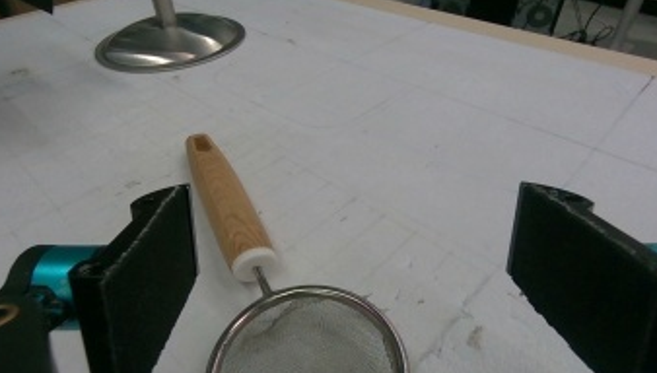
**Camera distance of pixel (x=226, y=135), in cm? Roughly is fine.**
28 centimetres.

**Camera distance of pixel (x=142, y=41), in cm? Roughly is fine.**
40 centimetres.

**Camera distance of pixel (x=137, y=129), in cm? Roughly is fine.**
29 centimetres.

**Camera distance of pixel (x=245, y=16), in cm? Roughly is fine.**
48 centimetres.

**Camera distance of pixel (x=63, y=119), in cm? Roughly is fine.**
31 centimetres.

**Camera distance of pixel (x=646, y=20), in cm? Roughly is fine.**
228 centimetres.

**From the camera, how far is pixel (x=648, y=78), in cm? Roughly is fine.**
33 centimetres.

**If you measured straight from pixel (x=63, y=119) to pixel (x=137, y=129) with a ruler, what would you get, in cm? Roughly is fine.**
7 centimetres.

